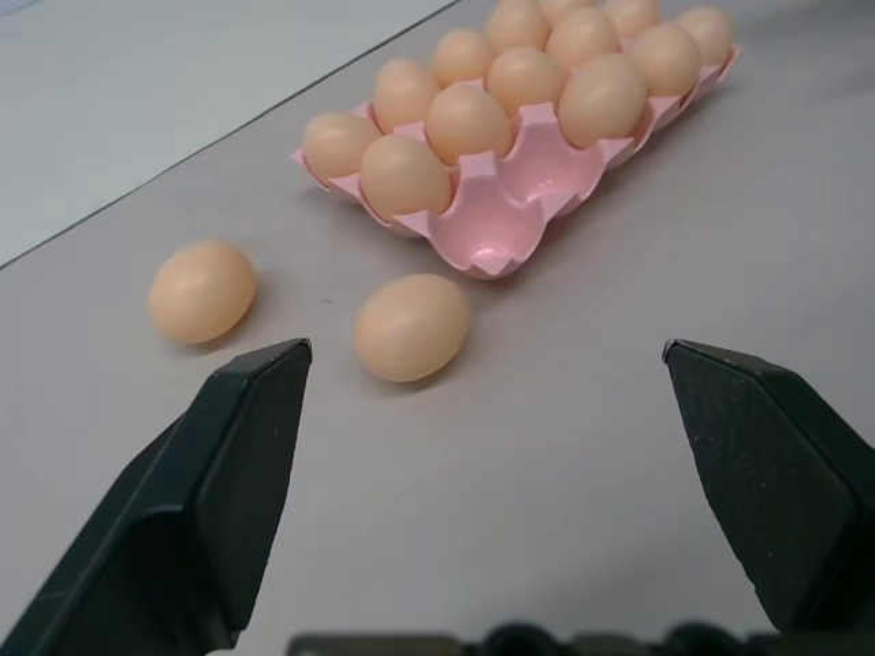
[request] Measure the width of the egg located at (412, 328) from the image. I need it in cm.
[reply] 4.7 cm
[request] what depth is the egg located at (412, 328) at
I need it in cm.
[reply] 19.3 cm
